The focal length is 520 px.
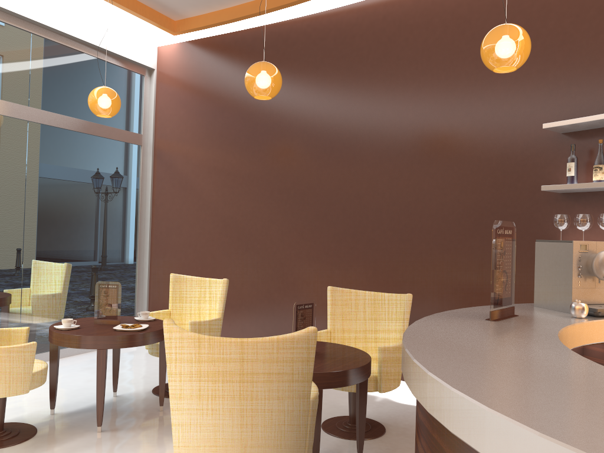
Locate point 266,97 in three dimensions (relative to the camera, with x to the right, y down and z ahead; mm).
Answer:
(-289, -1045, 4243)

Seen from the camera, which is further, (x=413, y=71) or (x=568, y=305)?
(x=413, y=71)

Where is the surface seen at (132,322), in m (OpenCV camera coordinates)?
(-1.36, 0.77, 4.20)

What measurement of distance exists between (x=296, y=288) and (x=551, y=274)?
11.0 feet

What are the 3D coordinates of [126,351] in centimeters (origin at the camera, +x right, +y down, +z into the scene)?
(-206, 146, 613)

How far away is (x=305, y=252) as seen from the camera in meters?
5.57

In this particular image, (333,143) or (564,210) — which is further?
(333,143)

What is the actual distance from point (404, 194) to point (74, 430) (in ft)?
10.9

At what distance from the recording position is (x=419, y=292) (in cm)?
477

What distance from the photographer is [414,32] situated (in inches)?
192

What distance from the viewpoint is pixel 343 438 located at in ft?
12.1

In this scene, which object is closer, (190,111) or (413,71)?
(413,71)

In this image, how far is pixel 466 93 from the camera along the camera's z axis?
451 centimetres

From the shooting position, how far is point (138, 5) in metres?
5.89

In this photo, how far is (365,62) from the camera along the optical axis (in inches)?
206

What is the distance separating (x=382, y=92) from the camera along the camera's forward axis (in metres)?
5.09

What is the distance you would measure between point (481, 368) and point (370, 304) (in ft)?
9.46

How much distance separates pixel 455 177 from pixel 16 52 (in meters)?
4.42

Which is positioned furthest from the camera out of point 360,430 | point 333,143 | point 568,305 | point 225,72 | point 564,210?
point 225,72

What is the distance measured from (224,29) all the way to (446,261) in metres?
3.88

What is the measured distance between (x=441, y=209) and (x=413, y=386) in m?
3.41

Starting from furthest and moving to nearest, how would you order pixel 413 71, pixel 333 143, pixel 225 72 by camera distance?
pixel 225 72 → pixel 333 143 → pixel 413 71

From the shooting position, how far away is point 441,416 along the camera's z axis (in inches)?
47.4
